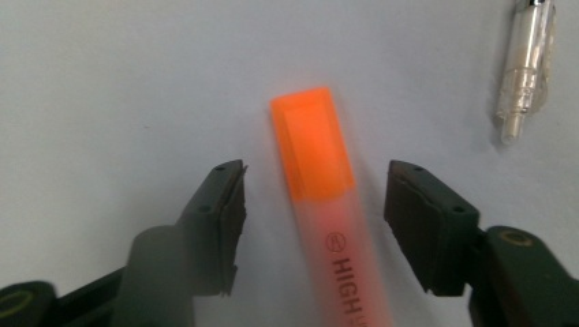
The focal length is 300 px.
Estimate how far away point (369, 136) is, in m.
0.123
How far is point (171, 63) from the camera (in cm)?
12.7
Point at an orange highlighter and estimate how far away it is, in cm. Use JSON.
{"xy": [332, 228], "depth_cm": 10.6}
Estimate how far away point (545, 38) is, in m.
0.115
